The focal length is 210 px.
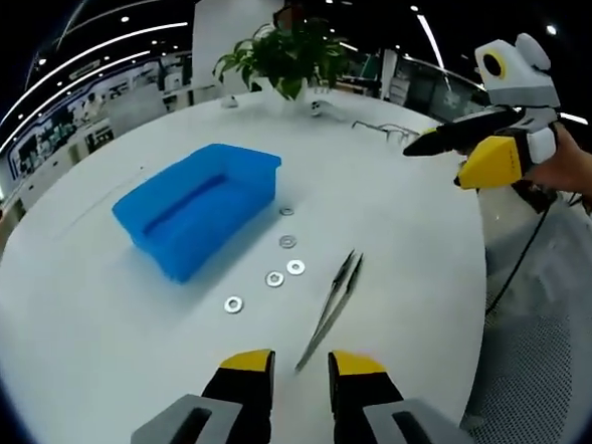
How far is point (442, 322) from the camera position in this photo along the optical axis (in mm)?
143

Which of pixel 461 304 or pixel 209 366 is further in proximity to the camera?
pixel 461 304

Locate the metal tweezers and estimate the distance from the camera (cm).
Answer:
(319, 336), 14.0 cm

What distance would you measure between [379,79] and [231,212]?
1.84 m

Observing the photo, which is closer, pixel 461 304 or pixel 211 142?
pixel 461 304

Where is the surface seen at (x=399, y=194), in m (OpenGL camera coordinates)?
(0.154, 0.045, -0.291)

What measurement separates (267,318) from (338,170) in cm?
25.5

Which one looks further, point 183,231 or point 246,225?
point 246,225

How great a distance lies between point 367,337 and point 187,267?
15.9 cm

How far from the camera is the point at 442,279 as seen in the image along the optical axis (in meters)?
0.18

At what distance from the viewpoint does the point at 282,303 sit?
15.9 cm

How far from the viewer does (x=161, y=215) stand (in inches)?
8.77

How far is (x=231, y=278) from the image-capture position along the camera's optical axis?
0.17 m

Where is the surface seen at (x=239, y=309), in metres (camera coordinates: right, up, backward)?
(-0.045, -0.068, -0.152)

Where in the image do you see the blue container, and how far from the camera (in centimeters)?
(196, 208), 24.0 centimeters

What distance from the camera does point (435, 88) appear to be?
3.82 meters

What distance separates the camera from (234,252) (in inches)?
7.69

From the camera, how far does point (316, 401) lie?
0.10 meters
